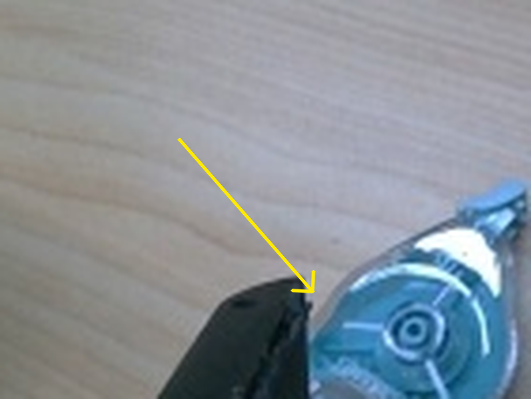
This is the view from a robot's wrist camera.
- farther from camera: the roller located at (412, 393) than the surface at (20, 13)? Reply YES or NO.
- NO
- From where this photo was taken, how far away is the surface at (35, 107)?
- From where the picture was taken, the surface at (35, 107) is about 23.6cm away.
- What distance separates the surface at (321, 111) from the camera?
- In this image, the depth of the surface at (321, 111) is roughly 20.8cm.
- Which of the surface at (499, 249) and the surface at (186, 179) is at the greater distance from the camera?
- As for the surface at (499, 249) and the surface at (186, 179), the farther away is the surface at (186, 179).
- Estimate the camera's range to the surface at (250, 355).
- From where the picture was taken, the surface at (250, 355) is about 8.2cm away.
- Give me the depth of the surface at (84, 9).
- The surface at (84, 9) lies at roughly 24.9cm from the camera.
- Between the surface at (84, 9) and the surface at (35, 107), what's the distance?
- Measured point to point, the surface at (84, 9) and the surface at (35, 107) are 3.3cm apart.
